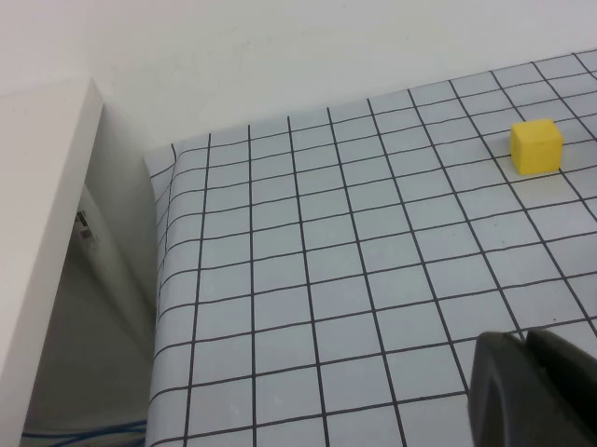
Where in the image do you see a white panel, and how far from the camera (in centimeters)?
Answer:
<42, 242>, 47.4 centimetres
Pixel <182, 356> — depth? Tell me briefly.
Answer:
It's 47.8 centimetres away.
hey which is further back, pixel <483, 221> or pixel <224, 84>
Tell me briefly.
Answer:
Pixel <224, 84> is further.
